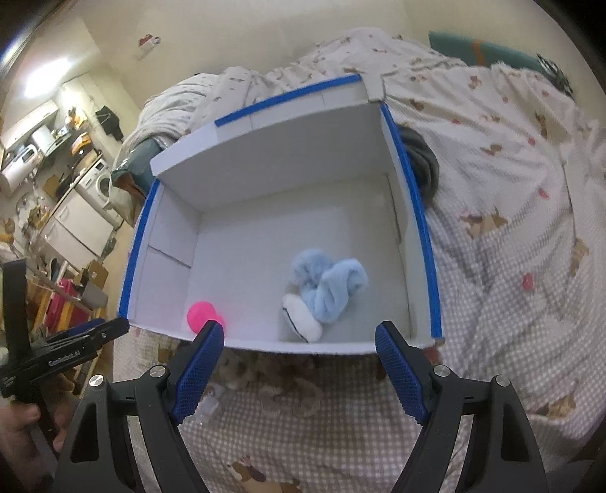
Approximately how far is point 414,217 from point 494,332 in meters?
0.148

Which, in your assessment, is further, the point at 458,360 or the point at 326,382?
the point at 326,382

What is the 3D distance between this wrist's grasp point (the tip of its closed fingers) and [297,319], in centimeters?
9.2

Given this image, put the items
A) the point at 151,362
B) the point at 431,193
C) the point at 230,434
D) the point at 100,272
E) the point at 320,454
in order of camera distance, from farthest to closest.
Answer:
the point at 100,272 > the point at 151,362 > the point at 431,193 > the point at 230,434 > the point at 320,454

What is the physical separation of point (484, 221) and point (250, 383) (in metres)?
0.357

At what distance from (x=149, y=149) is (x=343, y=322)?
0.712 meters

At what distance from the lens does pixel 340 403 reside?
0.193m

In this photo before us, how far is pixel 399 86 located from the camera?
0.533 m

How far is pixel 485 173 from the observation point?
10.39 inches

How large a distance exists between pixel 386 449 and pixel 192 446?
0.213 m

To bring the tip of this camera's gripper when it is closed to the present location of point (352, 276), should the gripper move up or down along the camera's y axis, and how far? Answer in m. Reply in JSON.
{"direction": "up", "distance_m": 0.024}

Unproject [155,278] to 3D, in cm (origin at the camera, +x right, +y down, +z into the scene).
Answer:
(-21.0, 2.2, 28.8)

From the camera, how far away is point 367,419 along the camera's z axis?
16.8 cm

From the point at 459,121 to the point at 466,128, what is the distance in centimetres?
3.7

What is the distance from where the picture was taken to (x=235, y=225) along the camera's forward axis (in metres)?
0.359

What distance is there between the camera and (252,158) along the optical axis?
27.7 centimetres

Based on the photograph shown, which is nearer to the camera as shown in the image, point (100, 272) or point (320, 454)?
point (320, 454)

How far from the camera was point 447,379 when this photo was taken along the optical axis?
0.211 ft

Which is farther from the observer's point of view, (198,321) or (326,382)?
(198,321)

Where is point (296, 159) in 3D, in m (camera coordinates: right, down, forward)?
(-0.006, -0.133, 0.280)

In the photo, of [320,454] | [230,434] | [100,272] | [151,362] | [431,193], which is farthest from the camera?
[100,272]

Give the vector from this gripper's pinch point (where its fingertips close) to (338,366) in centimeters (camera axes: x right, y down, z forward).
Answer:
(3.7, 7.1, 9.4)

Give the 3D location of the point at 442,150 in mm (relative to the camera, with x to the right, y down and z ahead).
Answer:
(246, -196, 317)

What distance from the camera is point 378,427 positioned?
0.158 metres

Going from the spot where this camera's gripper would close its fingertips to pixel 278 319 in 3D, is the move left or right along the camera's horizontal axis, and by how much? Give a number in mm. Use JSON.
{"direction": "left", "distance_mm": 28}

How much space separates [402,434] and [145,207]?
16.15 inches

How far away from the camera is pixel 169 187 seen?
1.054ft
